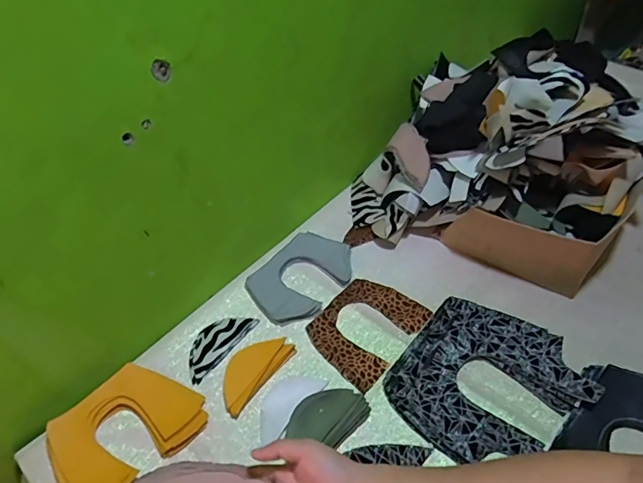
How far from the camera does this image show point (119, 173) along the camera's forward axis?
515mm

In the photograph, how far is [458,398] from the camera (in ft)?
1.858

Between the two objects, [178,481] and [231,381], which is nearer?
[178,481]

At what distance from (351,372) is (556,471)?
11.69 inches

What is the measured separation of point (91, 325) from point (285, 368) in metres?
0.241

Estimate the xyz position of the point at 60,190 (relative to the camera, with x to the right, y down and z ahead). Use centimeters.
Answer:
(-25.7, -5.0, 47.9)

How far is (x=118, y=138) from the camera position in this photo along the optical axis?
497mm

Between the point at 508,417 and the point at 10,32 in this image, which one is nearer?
the point at 10,32

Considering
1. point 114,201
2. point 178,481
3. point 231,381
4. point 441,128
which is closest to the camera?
point 178,481

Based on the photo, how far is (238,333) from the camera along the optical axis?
67.1cm

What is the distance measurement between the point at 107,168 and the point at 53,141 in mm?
59

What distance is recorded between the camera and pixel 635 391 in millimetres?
551

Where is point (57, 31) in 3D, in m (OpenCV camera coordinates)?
(-0.227, -0.181, 0.418)

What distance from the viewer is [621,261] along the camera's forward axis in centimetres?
67.8

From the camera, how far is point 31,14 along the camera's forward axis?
0.399 meters

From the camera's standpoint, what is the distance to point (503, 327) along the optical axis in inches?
24.34

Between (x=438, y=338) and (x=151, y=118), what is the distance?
428 millimetres

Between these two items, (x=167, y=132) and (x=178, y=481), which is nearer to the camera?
(x=178, y=481)

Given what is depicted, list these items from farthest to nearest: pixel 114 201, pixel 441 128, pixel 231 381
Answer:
pixel 441 128 → pixel 231 381 → pixel 114 201

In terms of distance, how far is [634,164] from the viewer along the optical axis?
62.9cm

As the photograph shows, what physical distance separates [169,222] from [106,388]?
0.732 ft

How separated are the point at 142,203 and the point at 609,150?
0.597 meters

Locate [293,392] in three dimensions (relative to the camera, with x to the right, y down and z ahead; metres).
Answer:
(-0.035, 0.189, 0.607)
